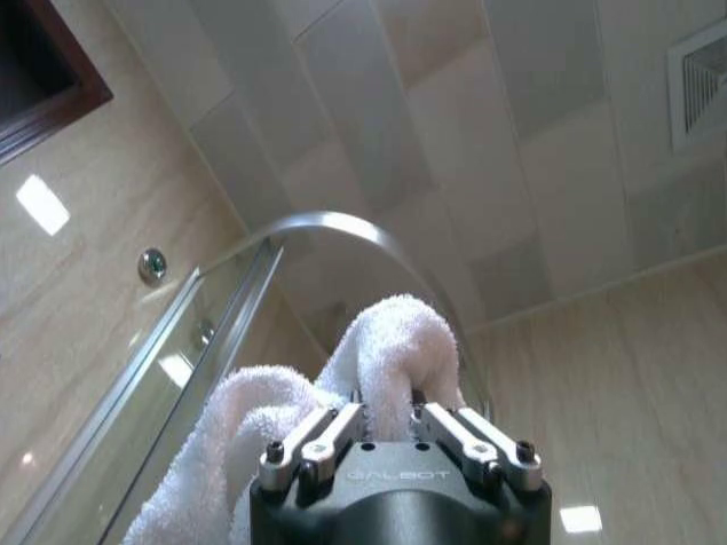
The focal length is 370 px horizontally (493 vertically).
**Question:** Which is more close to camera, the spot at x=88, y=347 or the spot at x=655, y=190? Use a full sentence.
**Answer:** Between the spot at x=88, y=347 and the spot at x=655, y=190, the lens is nearest to the spot at x=88, y=347.

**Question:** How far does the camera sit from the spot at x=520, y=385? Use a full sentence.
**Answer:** From where the picture was taken, the spot at x=520, y=385 is about 148cm away.

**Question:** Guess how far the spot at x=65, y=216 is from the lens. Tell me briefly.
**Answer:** The camera is separated from the spot at x=65, y=216 by 116cm.

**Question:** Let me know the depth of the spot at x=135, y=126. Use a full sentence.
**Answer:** The picture puts the spot at x=135, y=126 at a depth of 144cm.

